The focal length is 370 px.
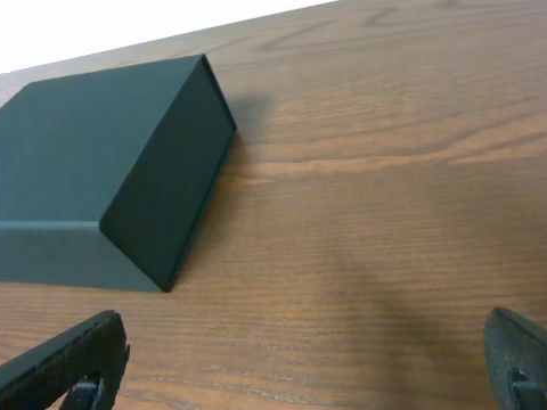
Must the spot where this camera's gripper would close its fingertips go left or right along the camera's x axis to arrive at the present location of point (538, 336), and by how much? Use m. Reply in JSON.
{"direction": "right", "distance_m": 0.048}

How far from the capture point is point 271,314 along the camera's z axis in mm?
230

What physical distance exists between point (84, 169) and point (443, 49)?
0.343 meters

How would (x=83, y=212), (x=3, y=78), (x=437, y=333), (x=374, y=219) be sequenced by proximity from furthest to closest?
1. (x=3, y=78)
2. (x=374, y=219)
3. (x=83, y=212)
4. (x=437, y=333)

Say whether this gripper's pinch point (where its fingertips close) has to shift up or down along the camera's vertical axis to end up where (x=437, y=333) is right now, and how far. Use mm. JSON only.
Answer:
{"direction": "down", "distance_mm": 35}

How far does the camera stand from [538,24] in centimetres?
34.2

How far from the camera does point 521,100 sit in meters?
0.284

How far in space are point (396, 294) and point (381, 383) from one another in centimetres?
5.1

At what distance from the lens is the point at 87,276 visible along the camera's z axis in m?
0.271

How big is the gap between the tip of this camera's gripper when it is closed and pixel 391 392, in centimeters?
11.9

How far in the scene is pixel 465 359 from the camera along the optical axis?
181 mm

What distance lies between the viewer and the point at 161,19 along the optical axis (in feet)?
1.975

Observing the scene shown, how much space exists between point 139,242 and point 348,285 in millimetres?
134

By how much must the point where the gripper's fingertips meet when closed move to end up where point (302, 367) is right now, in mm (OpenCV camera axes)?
(10, 56, 109)

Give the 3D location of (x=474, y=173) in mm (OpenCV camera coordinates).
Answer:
(143, -22, 252)

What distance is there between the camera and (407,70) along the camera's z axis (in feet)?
1.166

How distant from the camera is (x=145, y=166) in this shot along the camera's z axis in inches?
9.61

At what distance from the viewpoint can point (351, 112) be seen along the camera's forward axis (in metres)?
0.338

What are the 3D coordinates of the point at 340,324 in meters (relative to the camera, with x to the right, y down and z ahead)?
(0.039, 0.069, 0.213)

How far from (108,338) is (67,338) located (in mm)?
14

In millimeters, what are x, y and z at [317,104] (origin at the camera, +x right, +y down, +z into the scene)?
(44, -99, 361)

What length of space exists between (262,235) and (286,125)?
12.7 centimetres

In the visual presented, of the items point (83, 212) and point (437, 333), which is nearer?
point (437, 333)

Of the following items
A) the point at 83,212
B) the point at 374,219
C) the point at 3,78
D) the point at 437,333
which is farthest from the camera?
the point at 3,78

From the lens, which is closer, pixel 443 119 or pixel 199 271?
pixel 199 271

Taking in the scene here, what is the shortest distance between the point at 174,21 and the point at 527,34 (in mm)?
496
